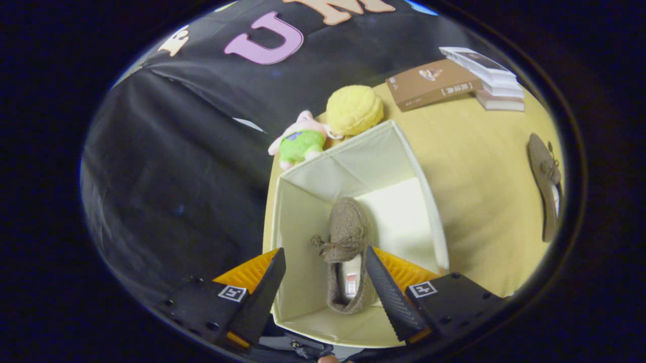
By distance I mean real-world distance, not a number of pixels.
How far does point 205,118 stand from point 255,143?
0.334 m

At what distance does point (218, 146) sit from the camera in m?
0.627

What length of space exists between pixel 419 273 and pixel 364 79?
82.3 cm

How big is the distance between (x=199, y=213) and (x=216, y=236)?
11.7 centimetres

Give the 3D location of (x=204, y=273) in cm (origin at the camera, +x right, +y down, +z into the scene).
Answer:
(-43.5, 34.3, 37.9)

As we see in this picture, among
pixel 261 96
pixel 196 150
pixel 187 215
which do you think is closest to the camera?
pixel 187 215

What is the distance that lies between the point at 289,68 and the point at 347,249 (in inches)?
31.37

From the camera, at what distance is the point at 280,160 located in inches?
20.11

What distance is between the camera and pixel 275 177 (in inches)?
25.19

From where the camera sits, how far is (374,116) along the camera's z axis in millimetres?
360

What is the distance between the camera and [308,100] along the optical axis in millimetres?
709

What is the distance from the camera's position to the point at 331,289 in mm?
248

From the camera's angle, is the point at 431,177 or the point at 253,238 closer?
the point at 431,177

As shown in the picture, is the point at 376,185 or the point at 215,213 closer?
the point at 376,185

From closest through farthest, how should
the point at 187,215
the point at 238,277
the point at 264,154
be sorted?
the point at 238,277
the point at 187,215
the point at 264,154

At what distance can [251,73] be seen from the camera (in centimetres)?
51.7

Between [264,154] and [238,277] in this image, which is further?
[264,154]

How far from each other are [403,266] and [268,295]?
100 millimetres

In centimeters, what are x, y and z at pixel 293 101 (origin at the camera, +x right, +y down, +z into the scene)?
(-17.2, -49.6, 70.7)

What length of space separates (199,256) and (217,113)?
0.760 meters

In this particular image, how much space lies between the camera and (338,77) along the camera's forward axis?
1.939 feet

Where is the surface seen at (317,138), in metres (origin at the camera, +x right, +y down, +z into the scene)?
(-0.031, -0.167, 0.466)

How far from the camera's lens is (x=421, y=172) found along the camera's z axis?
0.421 ft
